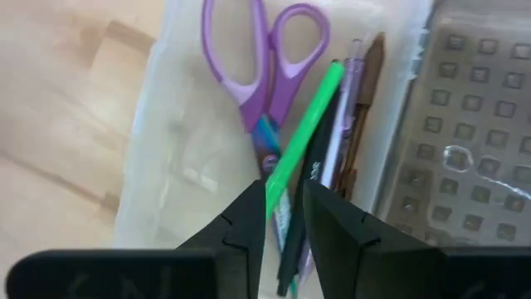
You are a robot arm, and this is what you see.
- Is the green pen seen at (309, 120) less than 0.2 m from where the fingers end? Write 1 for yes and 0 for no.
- 1
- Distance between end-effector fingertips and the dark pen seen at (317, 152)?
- ~61 mm
